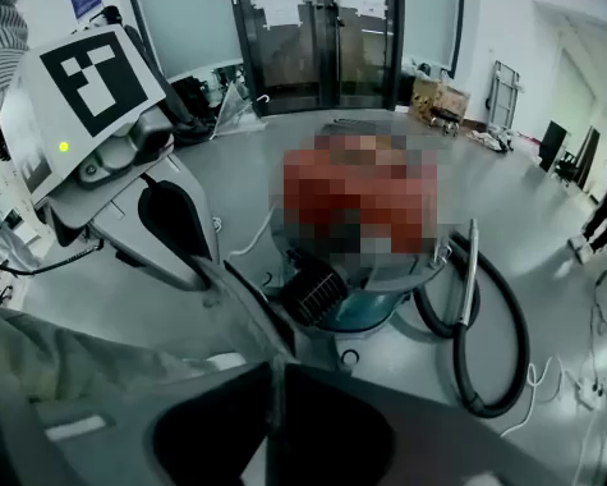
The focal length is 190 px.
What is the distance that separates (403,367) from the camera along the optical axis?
44.2cm

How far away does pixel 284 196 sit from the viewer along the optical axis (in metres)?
0.254

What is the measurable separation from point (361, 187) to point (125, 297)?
3.005 ft

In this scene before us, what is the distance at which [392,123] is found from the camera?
1800 millimetres

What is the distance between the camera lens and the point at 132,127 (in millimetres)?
83

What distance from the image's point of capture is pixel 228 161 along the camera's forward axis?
4.133 feet

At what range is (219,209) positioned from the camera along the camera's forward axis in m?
0.907

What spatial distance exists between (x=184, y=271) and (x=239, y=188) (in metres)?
0.981

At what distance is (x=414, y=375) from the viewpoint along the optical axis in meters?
0.425

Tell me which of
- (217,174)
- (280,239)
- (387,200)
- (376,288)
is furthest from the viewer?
(217,174)

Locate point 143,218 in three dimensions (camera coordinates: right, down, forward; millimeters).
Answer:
(-106, -20, 105)

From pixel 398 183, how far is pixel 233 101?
199.4 cm

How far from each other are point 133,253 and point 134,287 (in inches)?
31.65

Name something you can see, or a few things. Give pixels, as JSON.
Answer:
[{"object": "black ribbed hose", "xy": [524, 328]}]

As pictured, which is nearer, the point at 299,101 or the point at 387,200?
the point at 387,200

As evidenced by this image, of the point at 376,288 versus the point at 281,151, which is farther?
the point at 281,151

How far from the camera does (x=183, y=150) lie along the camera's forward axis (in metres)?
1.562

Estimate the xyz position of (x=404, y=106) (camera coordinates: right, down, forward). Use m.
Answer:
(1.325, -1.775, 2.177)
